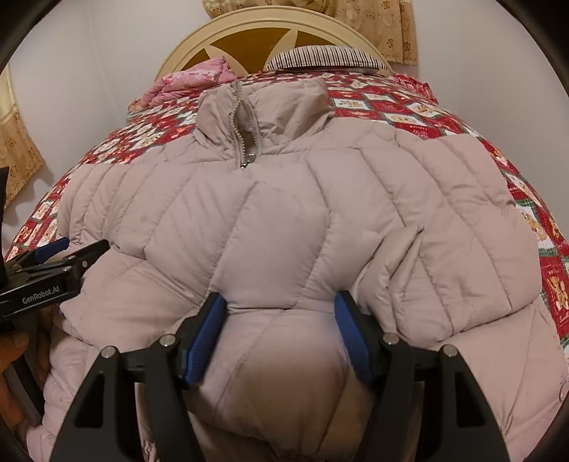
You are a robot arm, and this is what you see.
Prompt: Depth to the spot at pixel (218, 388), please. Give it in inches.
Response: roughly 3.0 inches

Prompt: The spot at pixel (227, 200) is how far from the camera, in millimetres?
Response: roughly 130 millimetres

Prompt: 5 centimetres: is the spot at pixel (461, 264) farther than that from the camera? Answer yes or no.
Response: yes

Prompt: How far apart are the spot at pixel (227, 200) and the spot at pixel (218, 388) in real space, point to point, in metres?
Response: roughly 0.104 metres

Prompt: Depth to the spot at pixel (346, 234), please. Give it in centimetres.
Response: roughly 11.6 centimetres

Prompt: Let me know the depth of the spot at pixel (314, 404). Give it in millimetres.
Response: roughly 74 millimetres

